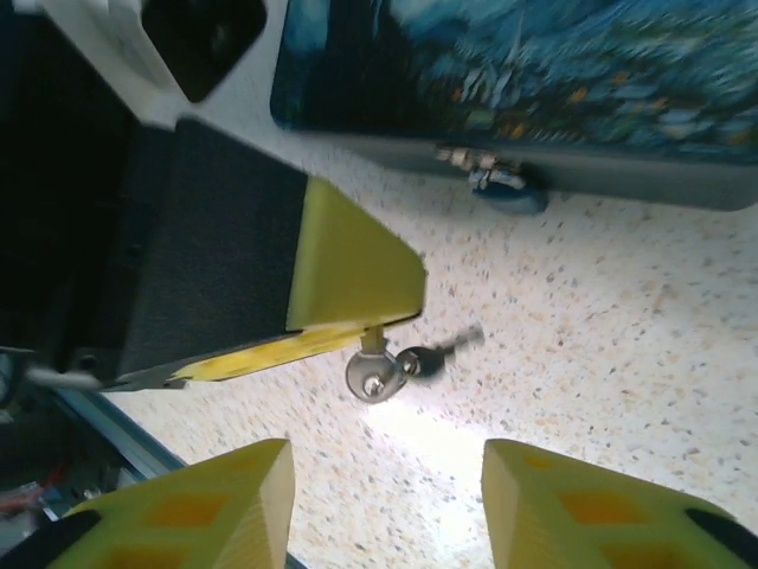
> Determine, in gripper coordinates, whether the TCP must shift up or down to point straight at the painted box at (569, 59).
Up.
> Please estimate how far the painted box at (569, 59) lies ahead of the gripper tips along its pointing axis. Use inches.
~2.8 inches.
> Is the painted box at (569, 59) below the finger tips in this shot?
No.
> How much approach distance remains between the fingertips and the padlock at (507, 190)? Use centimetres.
~11.0 centimetres.
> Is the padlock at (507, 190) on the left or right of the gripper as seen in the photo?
Right.
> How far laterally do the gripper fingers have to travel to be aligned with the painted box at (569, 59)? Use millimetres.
Right: 49 millimetres.
